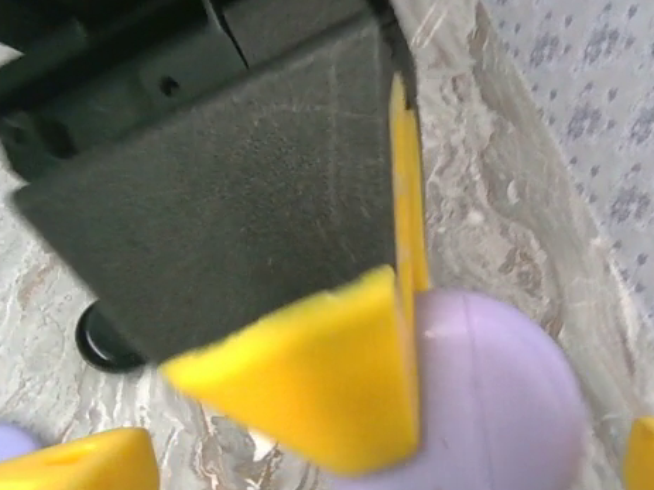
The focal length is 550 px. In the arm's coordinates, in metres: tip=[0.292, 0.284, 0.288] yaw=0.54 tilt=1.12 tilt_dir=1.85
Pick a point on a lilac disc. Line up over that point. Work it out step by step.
Lilac disc: pixel (490, 473)
Where the gripper would land: (390, 449)
Gap right in the image ~ 0.017 m
Gap up in the image ~ -0.002 m
Image right, in the arm's axes = (cos(yaw), sin(yaw)) = (cos(0.54), sin(0.54)) = (0.858, 0.514)
Image up, in the arm's axes = (-sin(yaw), cos(yaw)) = (-0.514, 0.858)
Move = gap right * image right + gap up * image up = 0.017 * (0.858, 0.514) + (-0.002) * (-0.514, 0.858) = (0.016, 0.007) m
Target = tip + move = (0.292, 0.284) + (0.016, 0.007) = (0.308, 0.291) m
Length of the move = sqrt(0.016**2 + 0.007**2) = 0.017 m
Lined up already (within 0.02 m)? 0.017 < 0.02, so yes
